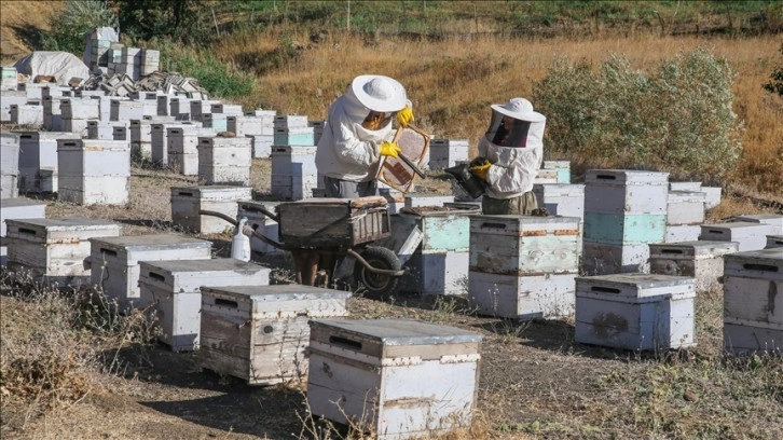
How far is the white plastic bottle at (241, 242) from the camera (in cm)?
910.9
